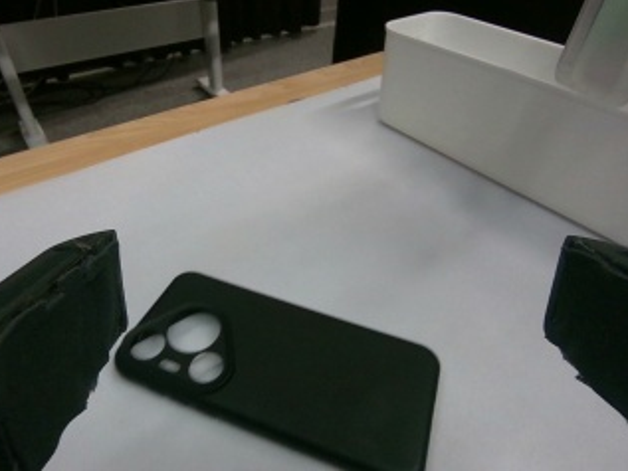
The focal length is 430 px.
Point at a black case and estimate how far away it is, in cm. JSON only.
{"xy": [292, 378], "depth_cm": 21.9}
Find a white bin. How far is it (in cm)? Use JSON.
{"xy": [518, 105], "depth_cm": 32.7}
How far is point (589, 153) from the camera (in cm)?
30.3
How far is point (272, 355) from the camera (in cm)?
22.9
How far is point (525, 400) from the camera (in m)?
0.227
